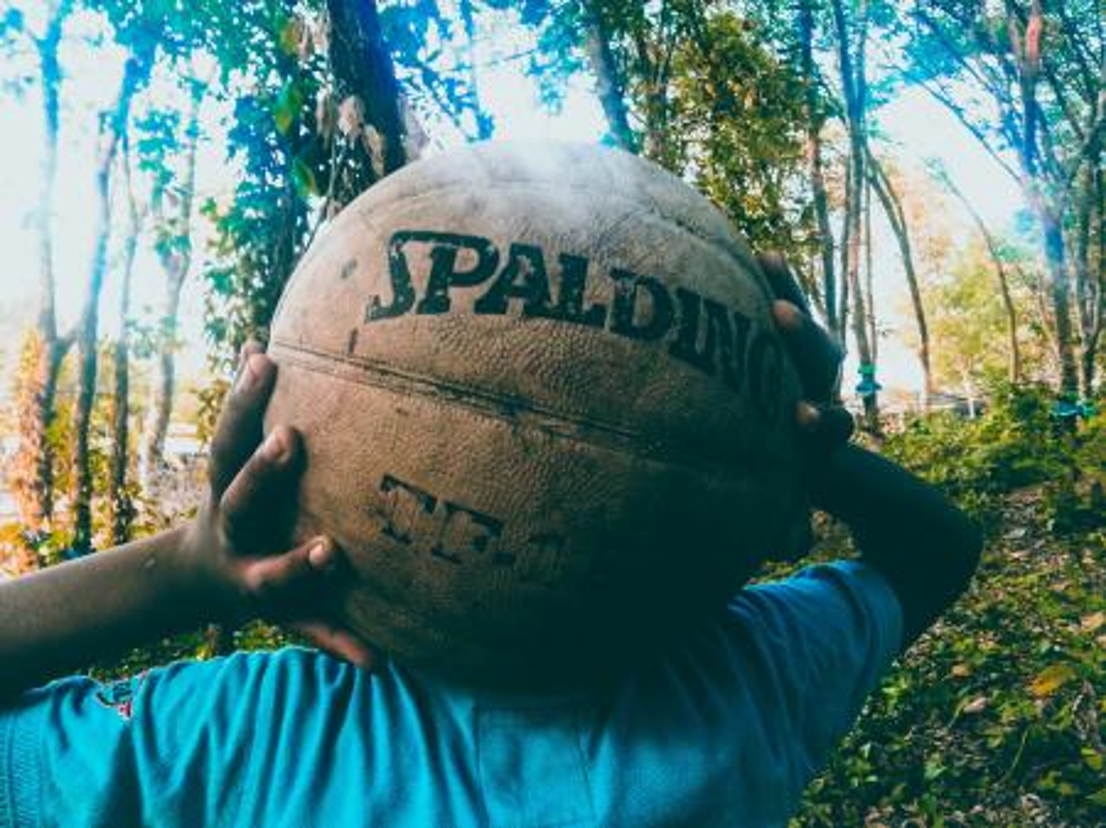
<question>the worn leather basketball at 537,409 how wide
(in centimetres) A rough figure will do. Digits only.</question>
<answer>23</answer>
